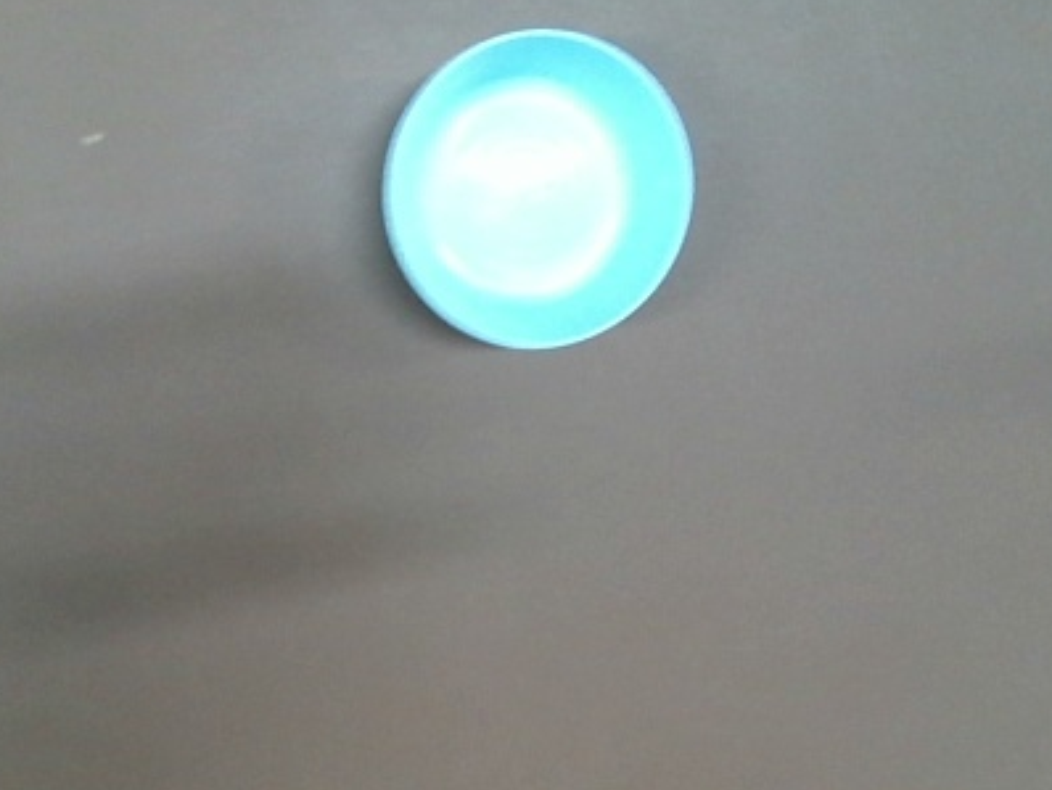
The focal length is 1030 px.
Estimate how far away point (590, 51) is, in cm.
38.9
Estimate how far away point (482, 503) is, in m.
0.465
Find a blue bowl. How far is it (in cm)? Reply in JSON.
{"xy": [537, 180], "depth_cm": 42.9}
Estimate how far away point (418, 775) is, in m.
0.497
